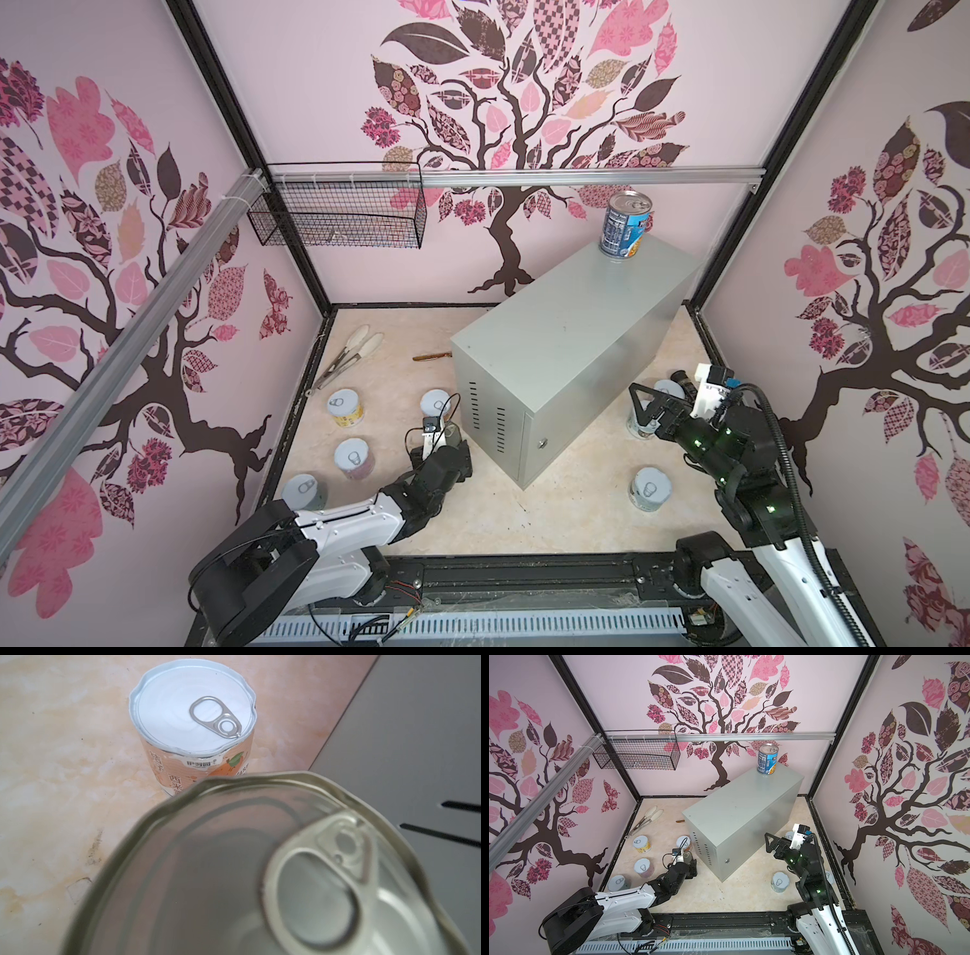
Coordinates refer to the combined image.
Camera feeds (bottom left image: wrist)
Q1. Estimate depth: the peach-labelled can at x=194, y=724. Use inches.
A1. ~4.8 in

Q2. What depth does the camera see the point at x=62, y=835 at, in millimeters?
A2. ~150 mm

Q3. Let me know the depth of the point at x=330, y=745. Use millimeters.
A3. ~92 mm

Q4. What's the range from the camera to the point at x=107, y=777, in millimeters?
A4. ~169 mm

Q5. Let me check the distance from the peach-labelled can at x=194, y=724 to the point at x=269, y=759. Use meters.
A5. ~0.087 m

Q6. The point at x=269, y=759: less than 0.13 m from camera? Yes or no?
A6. No

